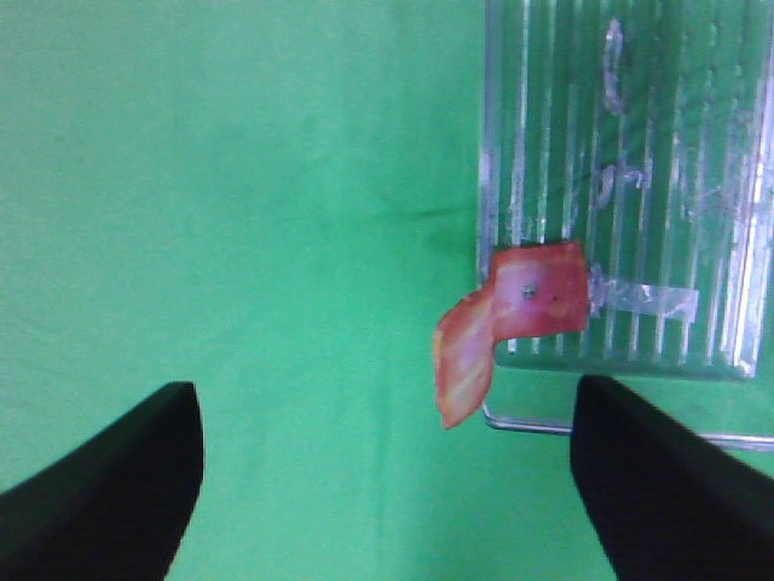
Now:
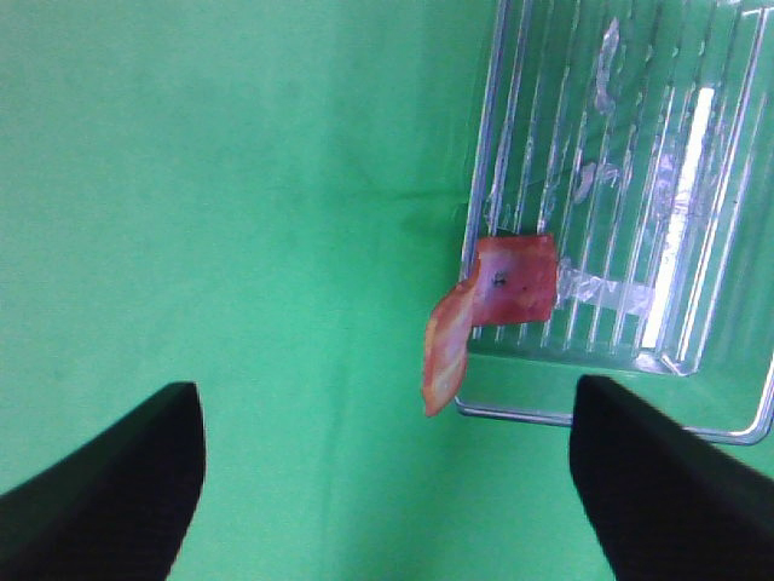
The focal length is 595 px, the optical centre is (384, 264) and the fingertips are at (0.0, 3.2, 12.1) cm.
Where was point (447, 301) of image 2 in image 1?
[454, 312]
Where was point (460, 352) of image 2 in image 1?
[478, 364]
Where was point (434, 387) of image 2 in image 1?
[450, 399]
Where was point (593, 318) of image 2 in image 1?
[632, 325]
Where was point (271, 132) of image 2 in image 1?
[295, 165]
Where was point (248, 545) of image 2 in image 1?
[307, 564]
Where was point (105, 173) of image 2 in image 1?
[154, 216]
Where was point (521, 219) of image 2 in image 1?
[545, 228]
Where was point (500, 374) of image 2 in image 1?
[540, 387]
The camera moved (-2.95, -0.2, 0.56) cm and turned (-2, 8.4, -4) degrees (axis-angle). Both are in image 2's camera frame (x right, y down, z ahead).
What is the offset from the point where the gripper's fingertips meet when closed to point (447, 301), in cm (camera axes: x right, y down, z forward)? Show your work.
Same point in image 1: (454, 312)
Lens distortion: small
Without the rotation = (454, 312) rotated by (2, -8.4, 4) degrees = (364, 293)
Parallax in x = 364 - 447 = -83 px
Pixels from centre = 364 - 384 = -20 px
Depth = (focal length * move right - pixels from centre * move ahead) / parallax = (595 * (-2.95) - (-20) * 0.56) / (-83) = (-1755.25 - (-11.2)) / (-83) = -1744.05 / (-83) = 21.0 cm
Right of the camera = (x - centre x) * depth / focal length = (447 - 384) * 21.0 / 595 = 2.2 cm
Down from the camera = (y - centre y) * depth / focal length = (301 - 264) * 21.0 / 595 = 1.3 cm
Offset = (right, down, depth) - fingertips = (2.2, 1.3, 21.0) - (0.0, 3.2, 12.1) = (2.2, -1.9, 8.9) cm
If I closed now, would that point be between the fingertips? no
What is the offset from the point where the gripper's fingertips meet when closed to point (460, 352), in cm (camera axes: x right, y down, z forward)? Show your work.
Same point in image 1: (478, 364)
Lens distortion: small
Without the rotation = (478, 364) rotated by (2, -8.4, 4) degrees = (383, 345)
Parallax in x = 383 - 460 = -77 px
Pixels from centre = 383 - 384 = -1 px
Depth = (focal length * move right - pixels from centre * move ahead) / parallax = (595 * (-2.95) - (-1) * 0.56) / (-77) = (-1755.25 - (-0.56)) / (-77) = -1754.69 / (-77) = 22.8 cm
Right of the camera = (x - centre x) * depth / focal length = (460 - 384) * 22.8 / 595 = 2.9 cm
Down from the camera = (y - centre y) * depth / focal length = (352 - 264) * 22.8 / 595 = 3.4 cm
Offset = (right, down, depth) - fingertips = (2.9, 3.4, 22.8) - (0.0, 3.2, 12.1) = (2.9, 0.2, 10.7) cm
If I closed now, would that point be between the fingertips? no
